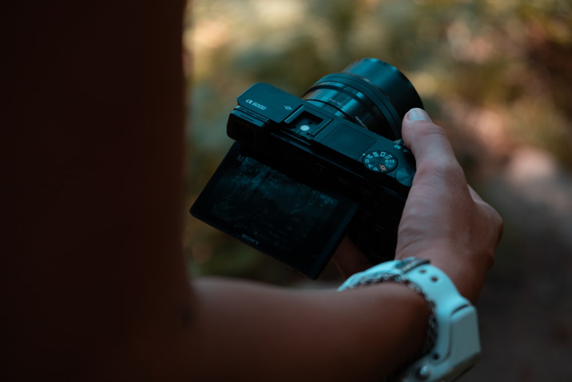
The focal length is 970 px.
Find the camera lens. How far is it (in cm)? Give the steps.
Position in the image: (367, 96)
Edge pixels: (308, 89), (422, 105)
Size in pixels = √((422 − 308)² + (105 − 89)²) = 115 px
Real size ≈ 6.8 cm
Distance from the camera = focal length × real size / size in pixels = 970 × 6.8 / 115 = 57.4 cm
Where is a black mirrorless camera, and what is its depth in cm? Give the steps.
Position in the image: (316, 166)
Edge pixels: (226, 232), (415, 93)
Size in pixels = √((415 − 226)² + (232 − 93)²) = 235 px
Real size ≈ 13.1 cm
Distance from the camera = focal length × real size / size in pixels = 970 × 13.1 / 235 = 54.1 cm
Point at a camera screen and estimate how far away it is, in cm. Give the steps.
Position in the image: (274, 211)
Edge pixels: (208, 184), (340, 240)
Size in pixels = √((340 − 208)² + (240 − 184)²) = 143 px
Real size ≈ 7.8 cm
Distance from the camera = focal length × real size / size in pixels = 970 × 7.8 / 143 = 52.9 cm
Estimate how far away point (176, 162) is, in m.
0.337
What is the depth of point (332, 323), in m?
0.380
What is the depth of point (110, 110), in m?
0.319
